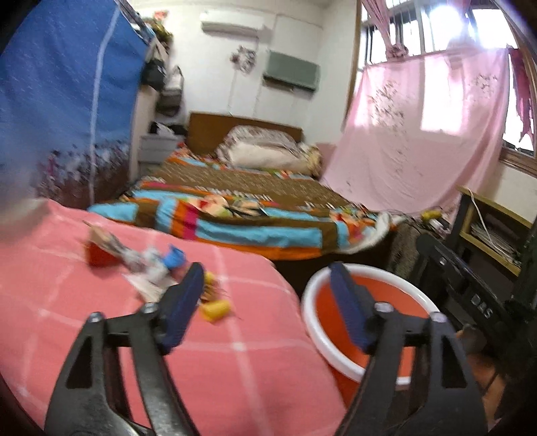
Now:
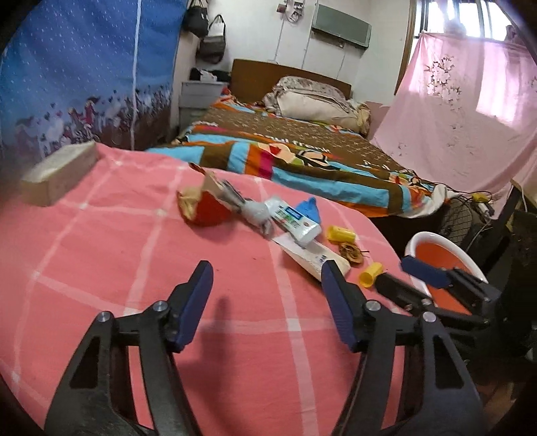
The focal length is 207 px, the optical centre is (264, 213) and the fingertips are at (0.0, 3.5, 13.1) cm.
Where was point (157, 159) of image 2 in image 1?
[84, 216]
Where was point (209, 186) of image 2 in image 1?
[94, 237]
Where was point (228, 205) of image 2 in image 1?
[112, 252]
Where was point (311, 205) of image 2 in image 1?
[173, 253]
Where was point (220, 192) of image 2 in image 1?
[103, 242]
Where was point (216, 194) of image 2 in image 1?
[99, 243]
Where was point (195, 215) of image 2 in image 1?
[89, 258]
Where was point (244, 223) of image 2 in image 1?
[124, 265]
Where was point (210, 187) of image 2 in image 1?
[95, 238]
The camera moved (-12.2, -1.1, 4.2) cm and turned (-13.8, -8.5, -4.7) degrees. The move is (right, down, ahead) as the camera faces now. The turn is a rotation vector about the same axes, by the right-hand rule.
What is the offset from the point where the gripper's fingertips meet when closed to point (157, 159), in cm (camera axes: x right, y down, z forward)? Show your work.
In image 1: (84, 216)
Lens distortion: too large to triangulate
Estimated depth ~ 26.3 cm
Right of the camera ~ -15.5 cm
Down from the camera ~ -7.8 cm
Offset = (right, down, depth) - fingertips = (-15.5, -7.8, 26.3) - (0.0, 3.5, 13.1) = (-15.5, -11.3, 13.2) cm
Would closing now pinch that exact spot? no
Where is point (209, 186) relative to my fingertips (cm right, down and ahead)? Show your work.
In image 1: (94, 237)
Lens distortion: too large to triangulate
Estimated depth ~ 16.0 cm
Right of the camera ~ -4.4 cm
Down from the camera ~ -2.2 cm
Offset = (right, down, depth) - fingertips = (-4.4, -2.2, 16.0) - (0.0, 3.5, 13.1) = (-4.4, -5.7, 2.9) cm
Would closing now pinch that exact spot? no
